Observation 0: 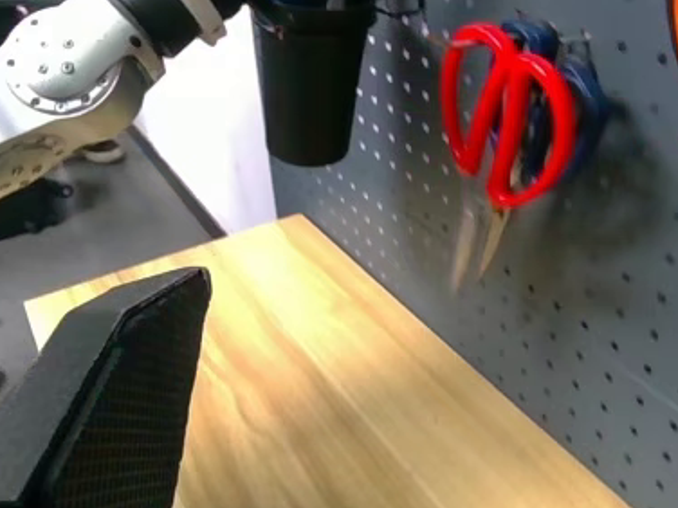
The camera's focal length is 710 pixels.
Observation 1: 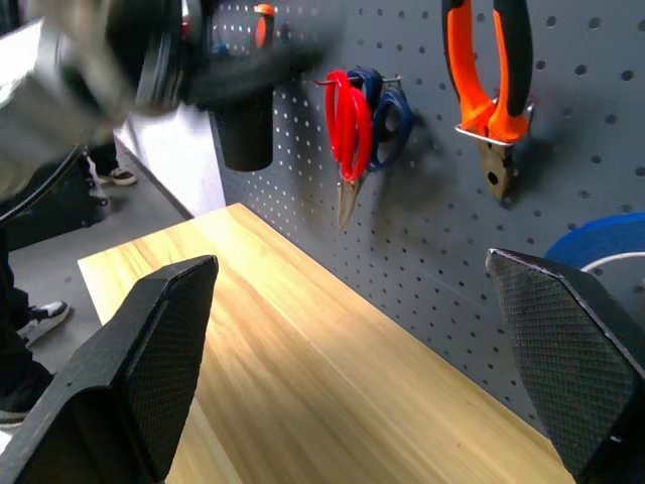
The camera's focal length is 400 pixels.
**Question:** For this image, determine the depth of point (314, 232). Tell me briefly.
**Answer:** The camera sees point (314, 232) at a depth of 591 millimeters.

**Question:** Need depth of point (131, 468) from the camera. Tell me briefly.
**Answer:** From the viewpoint of this photo, point (131, 468) is 66 millimeters away.

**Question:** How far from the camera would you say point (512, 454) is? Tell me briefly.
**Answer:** The distance between the lens and point (512, 454) is 340 millimeters.

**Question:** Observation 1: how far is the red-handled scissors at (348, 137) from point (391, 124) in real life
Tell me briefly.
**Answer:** The distance of point (391, 124) from the red-handled scissors at (348, 137) is about 41 millimeters.

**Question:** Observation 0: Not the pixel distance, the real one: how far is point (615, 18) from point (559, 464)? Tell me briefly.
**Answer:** The distance separating point (615, 18) and point (559, 464) is roughly 286 millimeters.

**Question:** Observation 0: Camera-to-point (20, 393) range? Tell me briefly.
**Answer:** The camera is separated from point (20, 393) by 70 millimeters.

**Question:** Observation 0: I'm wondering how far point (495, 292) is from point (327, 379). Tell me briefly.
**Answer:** distance from point (327, 379) to point (495, 292) is roughly 148 millimeters

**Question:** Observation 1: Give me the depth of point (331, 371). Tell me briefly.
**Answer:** From the lens, point (331, 371) is about 428 millimeters away.

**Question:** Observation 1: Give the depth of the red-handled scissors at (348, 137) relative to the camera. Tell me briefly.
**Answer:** In camera coordinates, the red-handled scissors at (348, 137) has a depth of 344 millimeters.

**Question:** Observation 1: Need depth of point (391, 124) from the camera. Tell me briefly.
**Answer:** The estimated depth of point (391, 124) from the camera is 347 millimeters.

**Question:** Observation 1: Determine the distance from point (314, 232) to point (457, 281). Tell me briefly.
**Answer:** Straight-line distance, point (314, 232) to point (457, 281): 251 millimeters.

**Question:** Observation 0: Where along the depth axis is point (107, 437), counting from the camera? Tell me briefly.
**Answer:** From the lens, point (107, 437) is about 70 millimeters away.

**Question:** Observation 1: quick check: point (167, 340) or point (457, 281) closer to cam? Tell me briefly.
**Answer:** Between point (457, 281) and point (167, 340), the nearer to the camera turns out to be point (167, 340).

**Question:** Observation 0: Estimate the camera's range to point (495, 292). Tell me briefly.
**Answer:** The z-distance from the camera to point (495, 292) is 518 millimeters.

